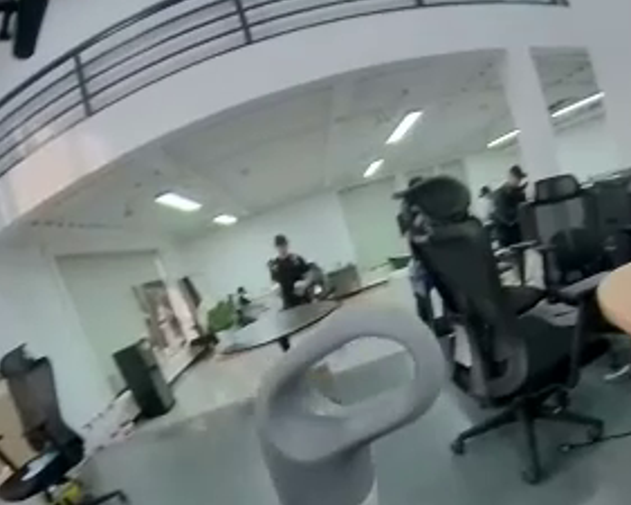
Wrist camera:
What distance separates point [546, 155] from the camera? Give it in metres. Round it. ~2.92 m
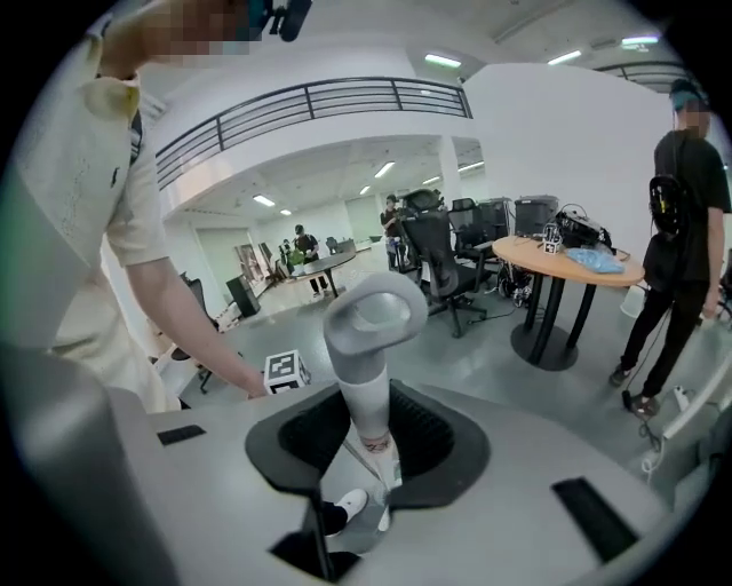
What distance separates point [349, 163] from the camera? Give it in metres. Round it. ~3.47 m
